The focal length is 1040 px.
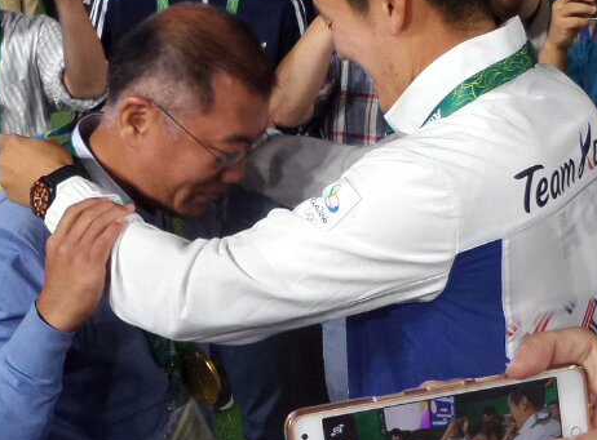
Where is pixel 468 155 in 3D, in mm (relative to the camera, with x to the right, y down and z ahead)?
(228, -87, 1408)

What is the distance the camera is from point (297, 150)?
2075mm

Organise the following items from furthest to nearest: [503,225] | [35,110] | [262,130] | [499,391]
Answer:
1. [35,110]
2. [262,130]
3. [503,225]
4. [499,391]

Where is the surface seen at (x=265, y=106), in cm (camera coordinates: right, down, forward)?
(-5, -19, 173)

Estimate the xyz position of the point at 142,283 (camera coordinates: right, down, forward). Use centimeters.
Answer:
(-20, 8, 137)

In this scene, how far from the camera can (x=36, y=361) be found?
4.36 ft

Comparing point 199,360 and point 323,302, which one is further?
point 199,360

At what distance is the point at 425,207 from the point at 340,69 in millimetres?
1934

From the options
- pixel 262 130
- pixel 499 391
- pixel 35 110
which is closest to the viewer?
pixel 499 391

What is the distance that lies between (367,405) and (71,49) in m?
1.73

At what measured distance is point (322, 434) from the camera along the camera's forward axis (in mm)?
1228

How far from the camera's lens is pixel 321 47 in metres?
2.85

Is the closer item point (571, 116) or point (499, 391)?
point (499, 391)

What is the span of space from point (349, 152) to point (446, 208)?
27.3 inches

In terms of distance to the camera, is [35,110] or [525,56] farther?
[35,110]

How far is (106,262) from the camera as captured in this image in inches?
54.0

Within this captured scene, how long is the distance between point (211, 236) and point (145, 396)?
0.78 meters

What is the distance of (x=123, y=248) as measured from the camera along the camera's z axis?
1.38m

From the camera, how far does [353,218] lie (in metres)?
1.37

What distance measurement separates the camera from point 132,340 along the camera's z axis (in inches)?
65.2

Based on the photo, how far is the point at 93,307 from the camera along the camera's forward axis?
1.37 m

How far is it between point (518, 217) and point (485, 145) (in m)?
0.11

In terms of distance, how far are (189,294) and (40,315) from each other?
193 millimetres
